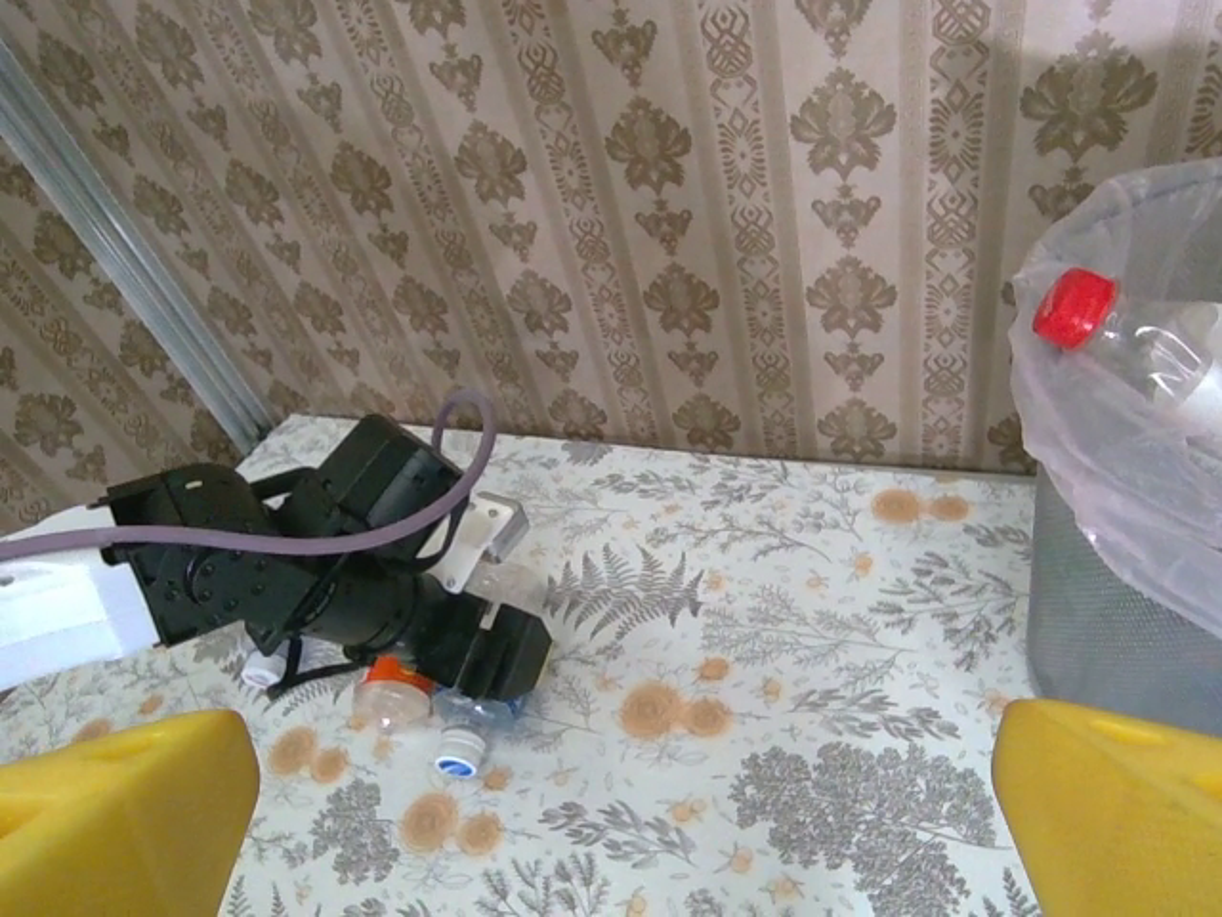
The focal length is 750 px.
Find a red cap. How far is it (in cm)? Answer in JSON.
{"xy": [1079, 300], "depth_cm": 28.2}
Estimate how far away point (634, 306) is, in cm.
66.5
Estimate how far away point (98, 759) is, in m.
0.077
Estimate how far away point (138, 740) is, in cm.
8.2
